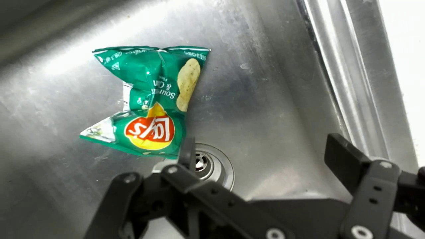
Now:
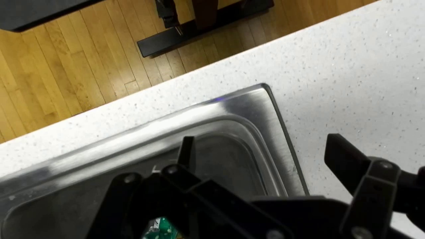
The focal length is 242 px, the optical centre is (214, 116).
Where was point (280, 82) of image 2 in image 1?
out of view
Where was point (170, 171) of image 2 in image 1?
on the gripper
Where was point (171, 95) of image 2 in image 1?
out of view
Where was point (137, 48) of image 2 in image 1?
out of view
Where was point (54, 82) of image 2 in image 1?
out of view
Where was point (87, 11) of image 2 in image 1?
out of view
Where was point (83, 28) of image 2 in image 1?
out of view
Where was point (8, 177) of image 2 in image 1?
out of view
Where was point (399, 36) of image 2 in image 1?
out of view
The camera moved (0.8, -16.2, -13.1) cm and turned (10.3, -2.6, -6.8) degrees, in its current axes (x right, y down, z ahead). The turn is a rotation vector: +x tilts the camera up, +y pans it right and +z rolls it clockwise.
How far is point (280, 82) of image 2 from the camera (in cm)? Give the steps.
In image 1: out of view, so can't triangulate
Depth ≈ 29.7 cm
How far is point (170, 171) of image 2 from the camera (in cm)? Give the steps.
In image 1: it moves with the camera, so can't triangulate
Depth ≈ 11.3 cm
